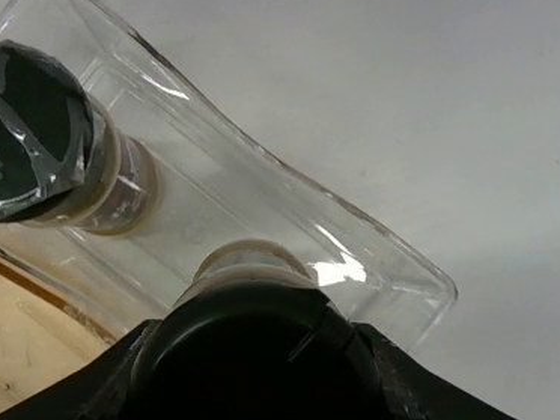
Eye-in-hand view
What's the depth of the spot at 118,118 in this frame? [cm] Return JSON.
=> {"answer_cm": 24.0}
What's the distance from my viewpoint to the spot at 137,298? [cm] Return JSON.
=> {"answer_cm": 23.2}
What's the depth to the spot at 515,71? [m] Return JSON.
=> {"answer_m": 0.250}
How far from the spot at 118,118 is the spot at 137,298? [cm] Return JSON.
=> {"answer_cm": 7.3}
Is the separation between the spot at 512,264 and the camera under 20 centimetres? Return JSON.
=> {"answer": false}
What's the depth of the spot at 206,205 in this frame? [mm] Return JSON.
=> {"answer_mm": 239}
